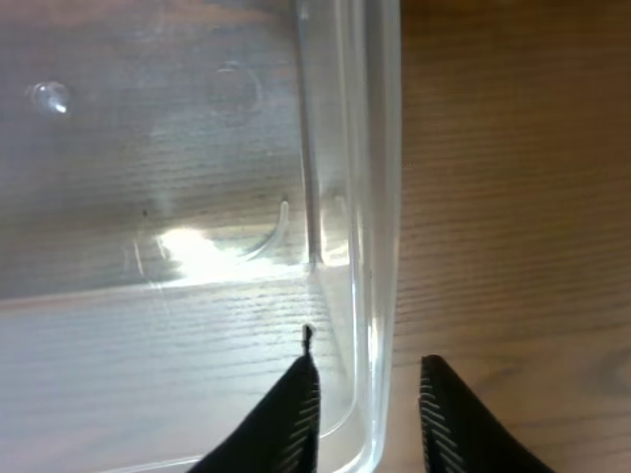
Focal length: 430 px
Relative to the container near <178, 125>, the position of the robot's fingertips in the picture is lower.
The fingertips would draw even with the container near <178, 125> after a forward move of 3.6 in.
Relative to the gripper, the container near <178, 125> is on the left.
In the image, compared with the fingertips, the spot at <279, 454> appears lower.
